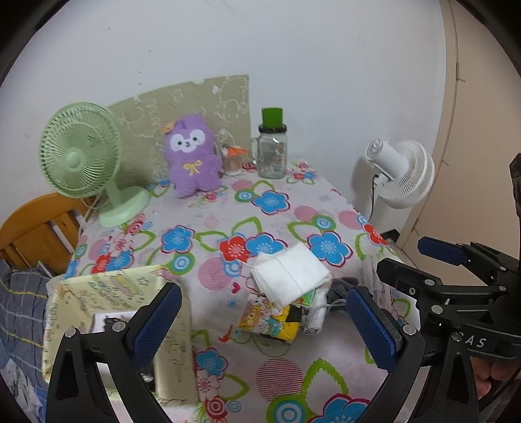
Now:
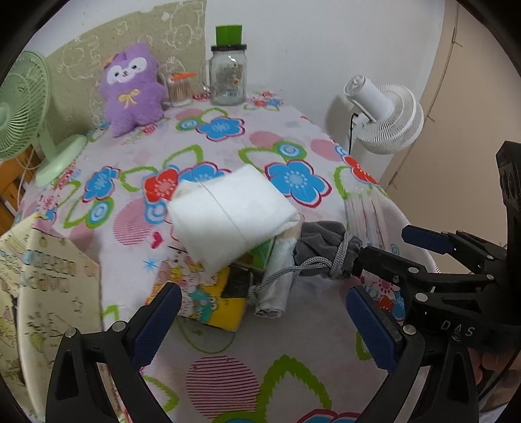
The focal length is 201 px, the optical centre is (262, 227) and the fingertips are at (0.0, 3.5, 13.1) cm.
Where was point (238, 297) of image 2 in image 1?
[295, 322]
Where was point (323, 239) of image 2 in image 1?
[344, 289]
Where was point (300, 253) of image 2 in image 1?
[330, 297]
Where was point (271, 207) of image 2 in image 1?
[315, 270]
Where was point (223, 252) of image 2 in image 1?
[288, 297]
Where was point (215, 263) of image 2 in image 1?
[284, 302]
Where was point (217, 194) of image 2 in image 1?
[283, 262]
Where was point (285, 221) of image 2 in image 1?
[323, 278]
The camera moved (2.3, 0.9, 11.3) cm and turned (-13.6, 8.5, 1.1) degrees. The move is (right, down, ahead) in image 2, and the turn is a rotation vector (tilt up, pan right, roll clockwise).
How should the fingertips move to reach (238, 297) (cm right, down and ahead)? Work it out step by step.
Match in image 1: (295, 322)
Lens distortion: too large to triangulate
Depth by eye ~ 13.5 cm
Right of the camera ~ -1.7 cm
Down from the camera ~ 5.0 cm
From the fingertips = (right, down, depth) - fingertips = (-1.7, 5.0, 13.5) - (0.0, 3.5, 13.1) = (-1.7, 1.5, 0.4) cm
If I closed now, would that point be between the fingertips? maybe
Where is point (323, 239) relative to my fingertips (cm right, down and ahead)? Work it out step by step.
Match in image 1: (344, 289)
Lens distortion: too large to triangulate
Depth by eye ~ 15.9 cm
Right of the camera ~ 5.0 cm
Down from the camera ~ 1.0 cm
From the fingertips = (right, down, depth) - fingertips = (5.0, 1.0, 15.9) - (0.0, 3.5, 13.1) = (5.0, -2.5, 2.8) cm
If I closed now, would that point be between the fingertips? no
